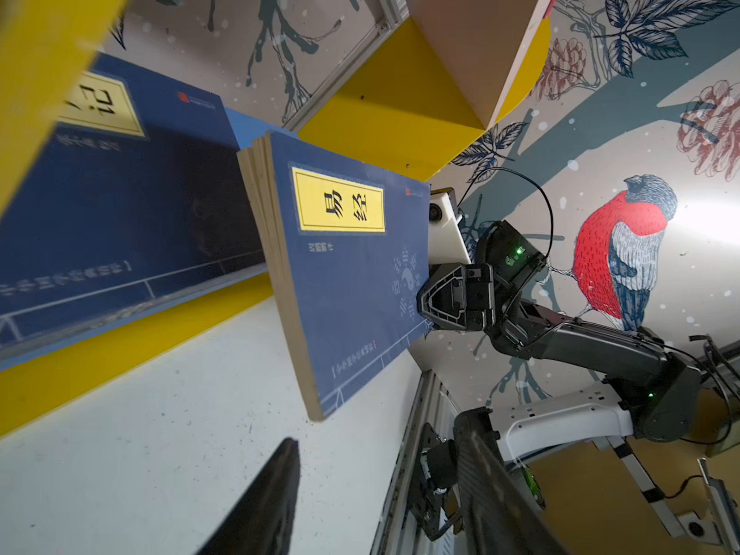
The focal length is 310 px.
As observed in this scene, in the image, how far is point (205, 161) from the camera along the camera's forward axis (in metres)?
0.219

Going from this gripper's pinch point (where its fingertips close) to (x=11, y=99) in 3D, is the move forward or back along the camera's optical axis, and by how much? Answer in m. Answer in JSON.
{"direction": "back", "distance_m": 0.044}

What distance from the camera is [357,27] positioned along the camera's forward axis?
0.705 meters

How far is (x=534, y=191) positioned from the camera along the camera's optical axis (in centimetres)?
70.0

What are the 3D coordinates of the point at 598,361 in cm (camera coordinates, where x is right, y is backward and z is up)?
(30.9, -41.4, -10.6)

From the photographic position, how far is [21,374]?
225 mm

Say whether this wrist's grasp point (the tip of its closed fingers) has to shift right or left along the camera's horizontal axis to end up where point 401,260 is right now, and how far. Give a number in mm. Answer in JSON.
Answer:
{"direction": "right", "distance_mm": 25}

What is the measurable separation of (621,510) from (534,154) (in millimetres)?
882

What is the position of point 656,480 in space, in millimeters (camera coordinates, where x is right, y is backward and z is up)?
(658, -704, -434)

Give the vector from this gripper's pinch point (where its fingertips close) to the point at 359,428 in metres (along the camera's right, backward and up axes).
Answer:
(-0.018, -0.405, -0.173)

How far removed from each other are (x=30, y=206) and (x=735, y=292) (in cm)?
102.9

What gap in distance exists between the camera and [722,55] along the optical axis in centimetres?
55.2

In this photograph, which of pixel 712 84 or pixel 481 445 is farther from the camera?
pixel 712 84

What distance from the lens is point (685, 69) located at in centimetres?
57.3

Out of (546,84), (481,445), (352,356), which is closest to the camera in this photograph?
(481,445)

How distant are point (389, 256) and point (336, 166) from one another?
0.078 m

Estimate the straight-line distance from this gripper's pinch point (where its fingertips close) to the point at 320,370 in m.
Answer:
0.070

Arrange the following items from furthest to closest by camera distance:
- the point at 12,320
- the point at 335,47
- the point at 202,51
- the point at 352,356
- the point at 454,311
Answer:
the point at 335,47 → the point at 202,51 → the point at 454,311 → the point at 352,356 → the point at 12,320

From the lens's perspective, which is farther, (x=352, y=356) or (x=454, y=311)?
(x=454, y=311)

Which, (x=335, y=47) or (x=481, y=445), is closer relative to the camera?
(x=481, y=445)

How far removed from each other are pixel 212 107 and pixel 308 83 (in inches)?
24.26

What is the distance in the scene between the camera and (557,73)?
25.27 inches

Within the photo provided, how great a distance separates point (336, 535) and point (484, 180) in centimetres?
68.7

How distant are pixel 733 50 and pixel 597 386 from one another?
2.085 feet

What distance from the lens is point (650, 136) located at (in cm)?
61.0

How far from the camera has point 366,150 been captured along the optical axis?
1.723 ft

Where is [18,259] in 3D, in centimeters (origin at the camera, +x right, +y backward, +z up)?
(-12.7, -11.7, 0.6)
